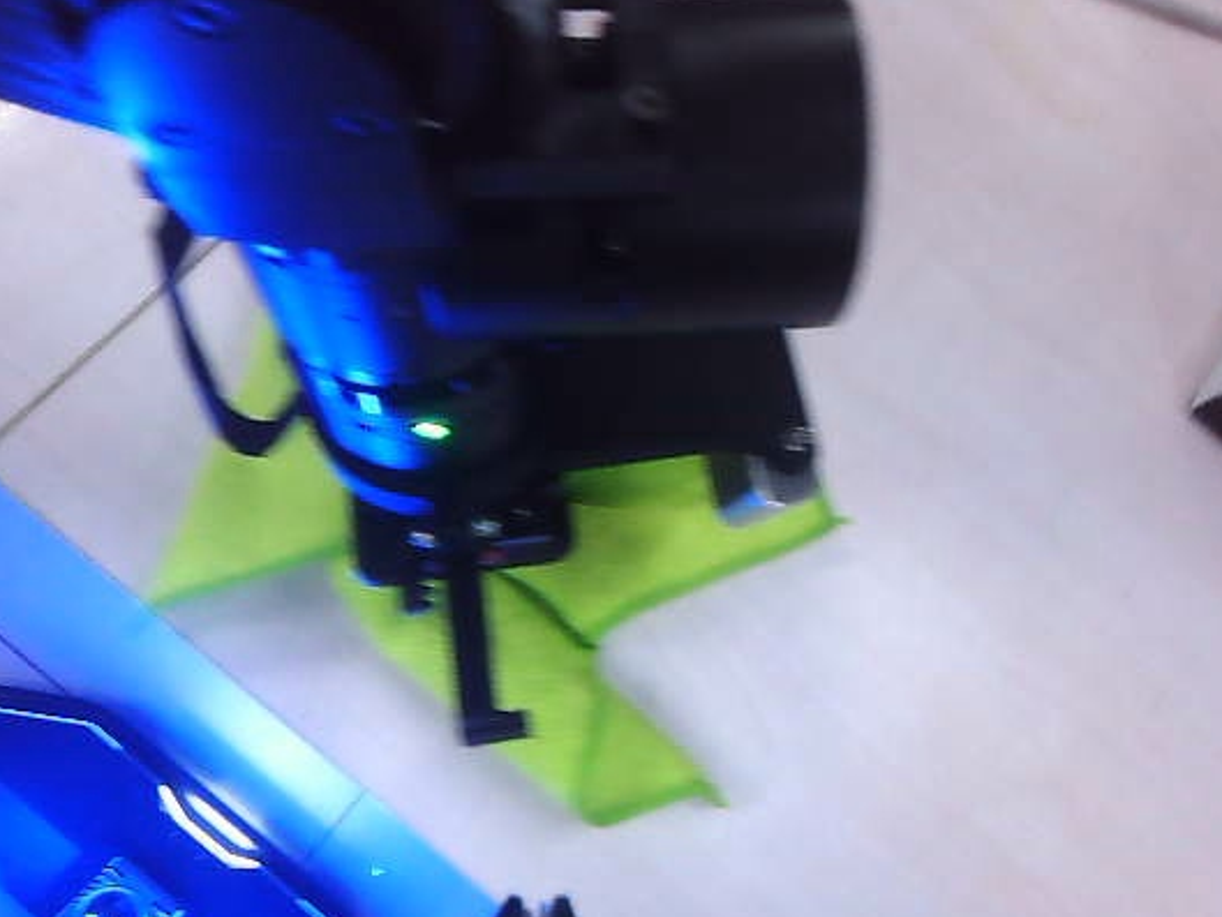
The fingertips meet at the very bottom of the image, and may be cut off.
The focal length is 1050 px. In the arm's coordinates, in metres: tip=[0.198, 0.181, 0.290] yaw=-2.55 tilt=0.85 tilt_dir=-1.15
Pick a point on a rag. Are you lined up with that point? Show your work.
Rag: pixel (631, 749)
Where the gripper would land, going straight down: (457, 830)
Error right in the picture ≈ 0.057 m
Error up in the picture ≈ 0.027 m
Picture right, in the arm's axes = (cos(yaw), sin(yaw)) = (cos(-2.55), sin(-2.55)) = (-0.830, -0.558)
Picture up, in the arm's axes = (-sin(yaw), cos(yaw)) = (0.558, -0.830)
Move = error right * picture right + error up * picture up = 0.057 * (-0.830, -0.558) + 0.027 * (0.558, -0.830) = (-0.032, -0.054) m
Target = tip + move = (0.198, 0.181) + (-0.032, -0.054) = (0.166, 0.127) m
Length of the move = sqrt((-0.032)^2 + (-0.054)^2) = 0.063 m
Lined up (within 0.02 m)? 0.063 >= 0.02, so no
